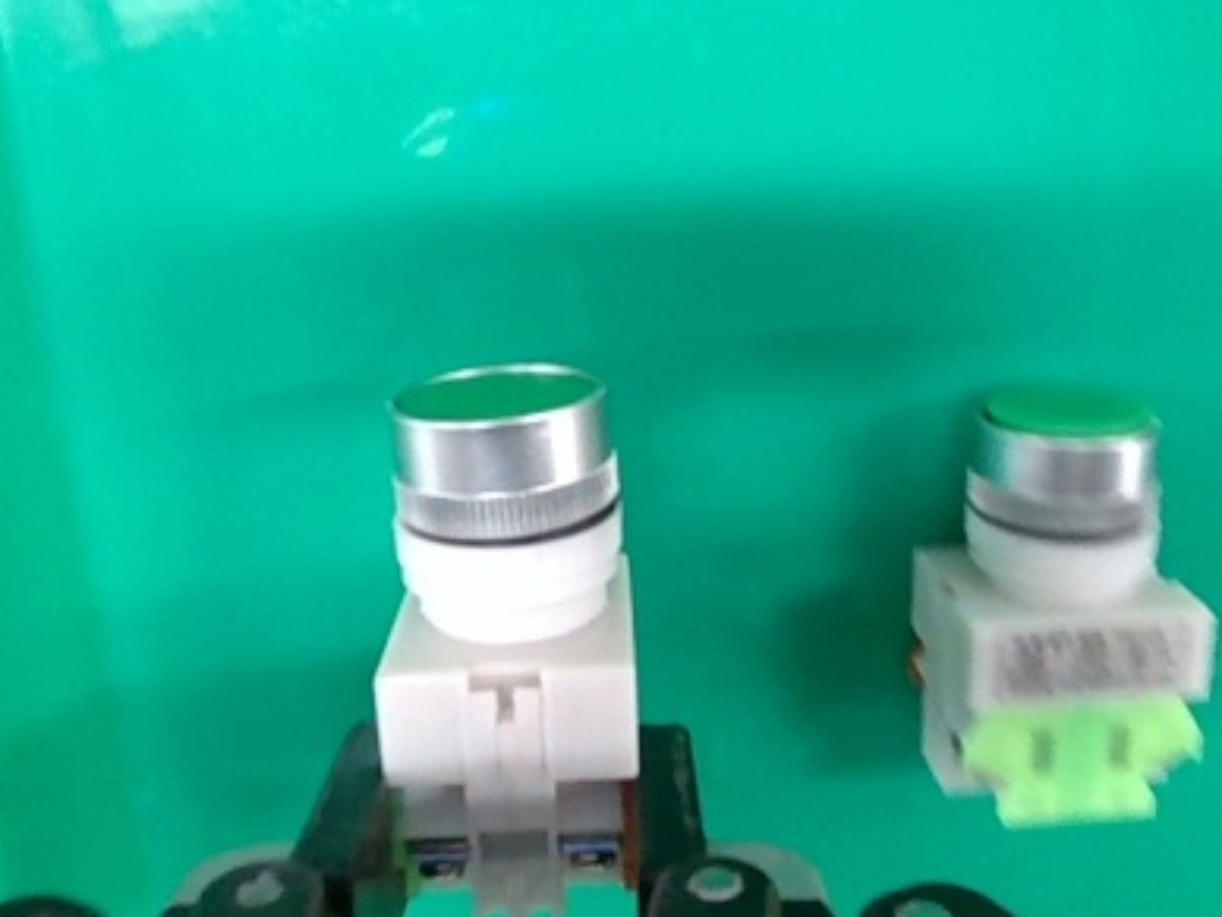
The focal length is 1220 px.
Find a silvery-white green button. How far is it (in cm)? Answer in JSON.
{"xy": [502, 445], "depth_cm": 13.9}
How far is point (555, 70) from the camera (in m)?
0.18
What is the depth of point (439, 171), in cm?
18.5
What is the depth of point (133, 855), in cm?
20.9
